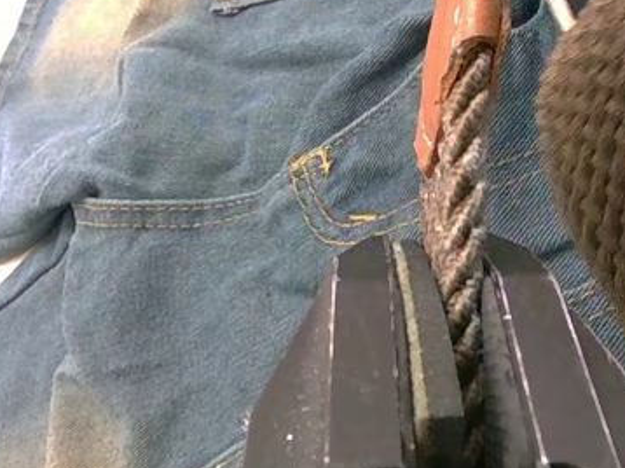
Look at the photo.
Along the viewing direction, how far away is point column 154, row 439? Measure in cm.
25.0
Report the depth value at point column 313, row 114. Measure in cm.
24.4
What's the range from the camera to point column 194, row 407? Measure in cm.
24.3
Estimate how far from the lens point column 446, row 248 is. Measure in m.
0.076
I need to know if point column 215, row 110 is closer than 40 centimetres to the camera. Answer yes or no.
Yes
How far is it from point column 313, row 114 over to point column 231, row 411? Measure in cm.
10.5
